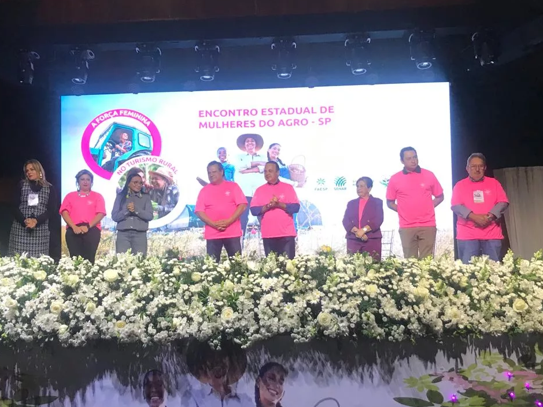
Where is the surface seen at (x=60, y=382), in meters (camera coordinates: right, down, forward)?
(-0.75, 0.64, 1.79)

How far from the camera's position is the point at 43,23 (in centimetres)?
361

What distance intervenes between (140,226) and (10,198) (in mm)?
1711

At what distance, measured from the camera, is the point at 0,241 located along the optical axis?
507cm

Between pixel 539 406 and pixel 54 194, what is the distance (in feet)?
14.8

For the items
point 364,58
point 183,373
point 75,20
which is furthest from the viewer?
point 364,58

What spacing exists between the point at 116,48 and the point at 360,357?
4385mm

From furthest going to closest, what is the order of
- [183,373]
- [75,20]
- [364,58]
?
[364,58], [75,20], [183,373]

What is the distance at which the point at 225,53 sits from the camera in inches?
206

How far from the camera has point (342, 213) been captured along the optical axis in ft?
16.8

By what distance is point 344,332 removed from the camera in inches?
70.1

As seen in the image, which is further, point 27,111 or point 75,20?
point 27,111

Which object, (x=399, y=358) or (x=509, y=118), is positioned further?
(x=509, y=118)

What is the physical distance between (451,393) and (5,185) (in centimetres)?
491

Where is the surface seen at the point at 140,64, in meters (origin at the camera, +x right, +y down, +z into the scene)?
(-1.20, -1.27, 4.73)

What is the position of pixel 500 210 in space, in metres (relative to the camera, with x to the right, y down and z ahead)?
(1.77, 0.06, 4.06)

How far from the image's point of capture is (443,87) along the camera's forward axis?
206 inches

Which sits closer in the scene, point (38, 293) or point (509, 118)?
point (38, 293)

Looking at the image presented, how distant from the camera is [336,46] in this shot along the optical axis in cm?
517

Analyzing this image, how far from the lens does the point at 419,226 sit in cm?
459

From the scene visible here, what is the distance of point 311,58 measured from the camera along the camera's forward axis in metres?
5.15

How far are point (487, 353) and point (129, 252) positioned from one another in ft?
4.74

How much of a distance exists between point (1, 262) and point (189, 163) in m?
3.18
